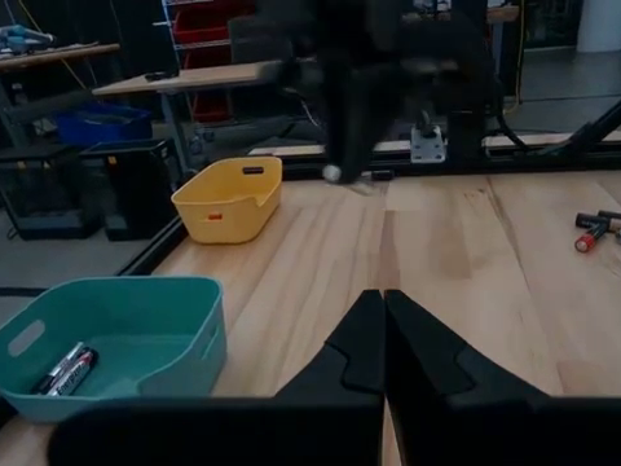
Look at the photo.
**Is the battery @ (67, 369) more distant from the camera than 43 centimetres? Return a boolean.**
False

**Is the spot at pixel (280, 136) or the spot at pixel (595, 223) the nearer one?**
spot at pixel (595, 223)

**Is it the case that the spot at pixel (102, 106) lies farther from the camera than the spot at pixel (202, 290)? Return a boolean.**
True

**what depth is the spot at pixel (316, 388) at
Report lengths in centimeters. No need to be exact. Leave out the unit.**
6

